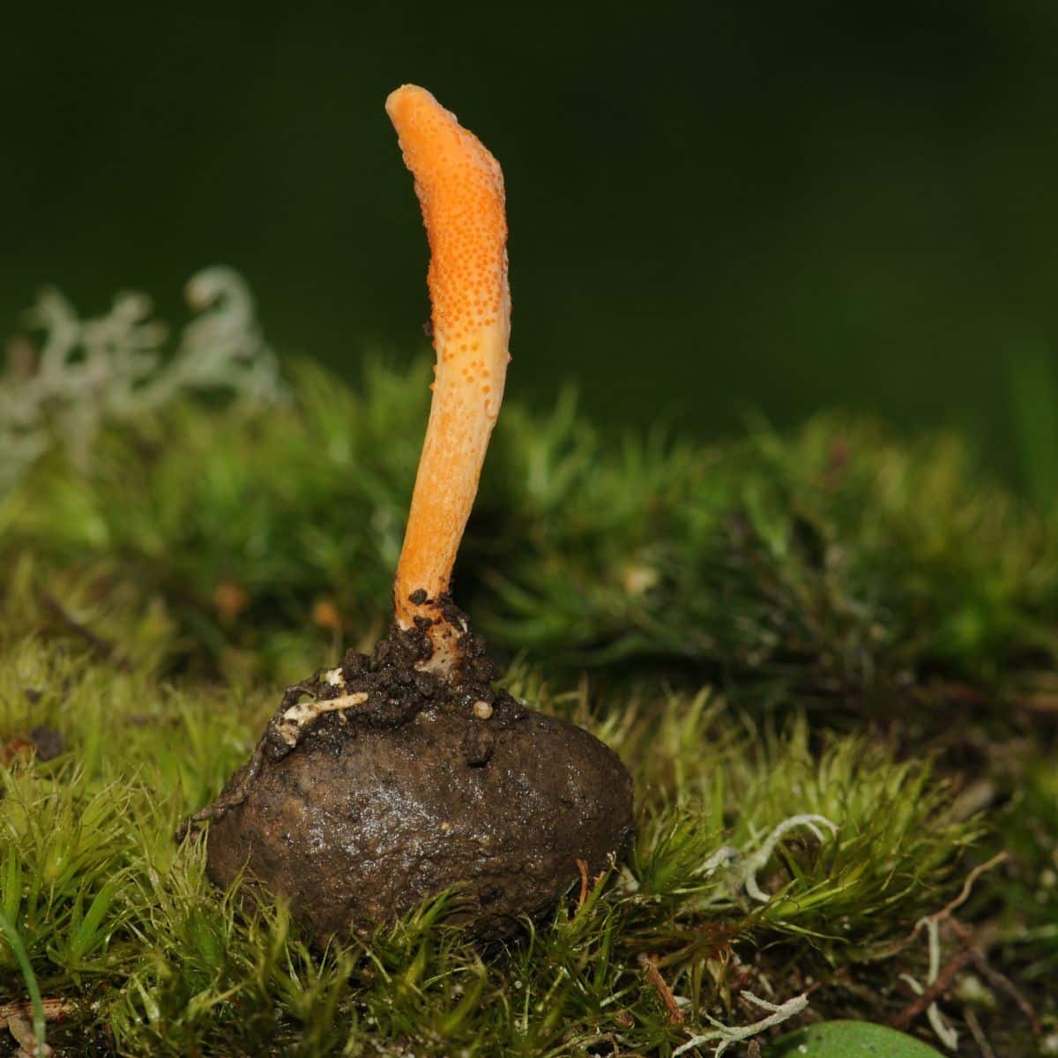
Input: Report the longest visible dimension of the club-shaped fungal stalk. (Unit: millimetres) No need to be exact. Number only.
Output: 31
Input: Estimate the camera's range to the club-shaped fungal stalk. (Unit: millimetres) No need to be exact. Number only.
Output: 108
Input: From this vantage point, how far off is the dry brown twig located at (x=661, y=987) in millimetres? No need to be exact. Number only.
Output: 106
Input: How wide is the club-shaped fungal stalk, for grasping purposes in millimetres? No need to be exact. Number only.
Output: 4
